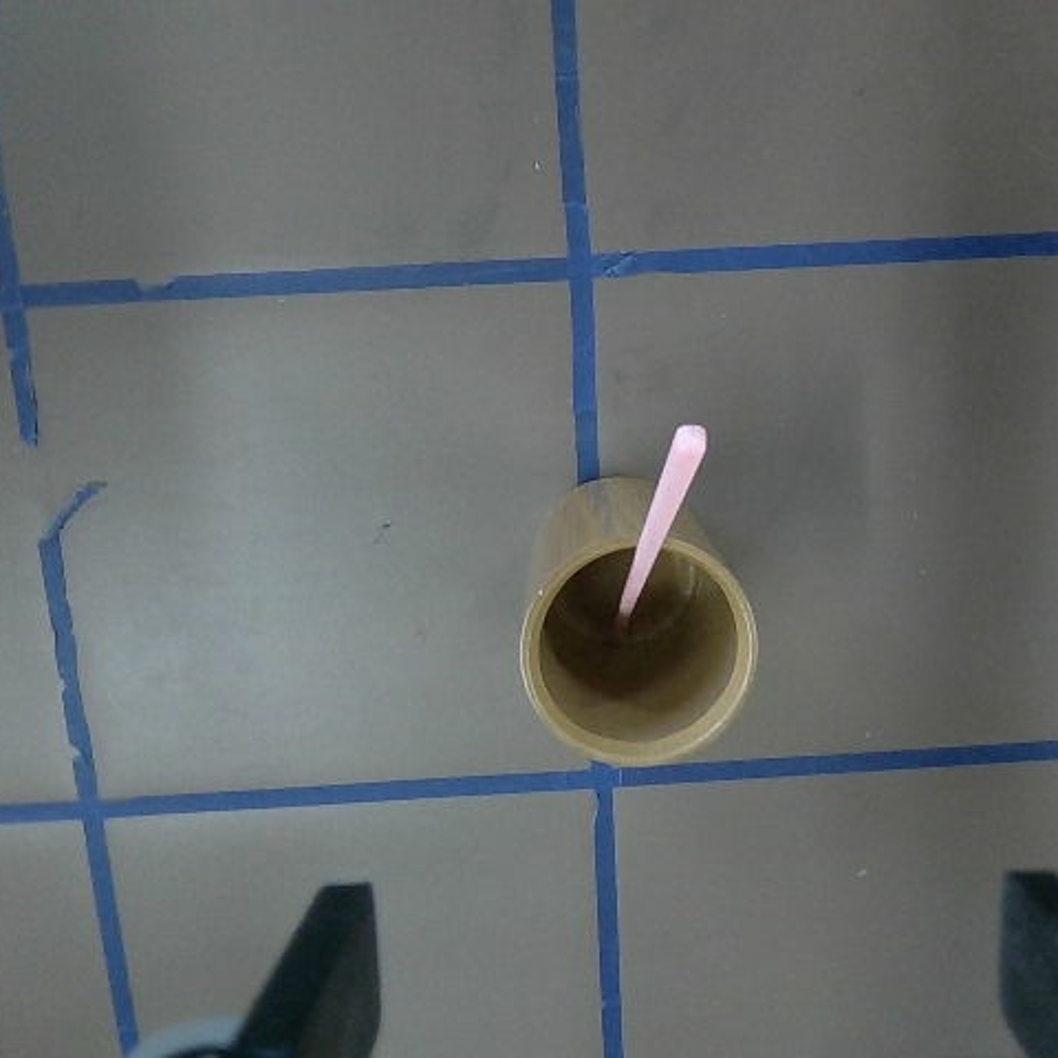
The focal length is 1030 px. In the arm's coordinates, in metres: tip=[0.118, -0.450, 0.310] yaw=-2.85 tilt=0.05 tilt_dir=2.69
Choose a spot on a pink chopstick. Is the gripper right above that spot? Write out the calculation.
Pink chopstick: pixel (660, 525)
Going straight down, the gripper lands at: (612, 563)
Gap right in the picture ~ 0.010 m
Gap up in the picture ~ 0.037 m
Picture right, in the arm's axes = (cos(yaw), sin(yaw)) = (cos(-2.85), sin(-2.85)) = (-0.958, -0.287)
Picture up, in the arm's axes = (-sin(yaw), cos(yaw)) = (0.287, -0.958)
Move = gap right * picture right + gap up * picture up = 0.010 * (-0.958, -0.287) + 0.037 * (0.287, -0.958) = (0.001, -0.038) m
Target = tip + move = (0.118, -0.450) + (0.001, -0.038) = (0.119, -0.488) m
Length of the move = sqrt(0.001**2 + (-0.038)**2) = 0.038 m
Lined up (within 0.02 m)? 0.038 >= 0.02, so no
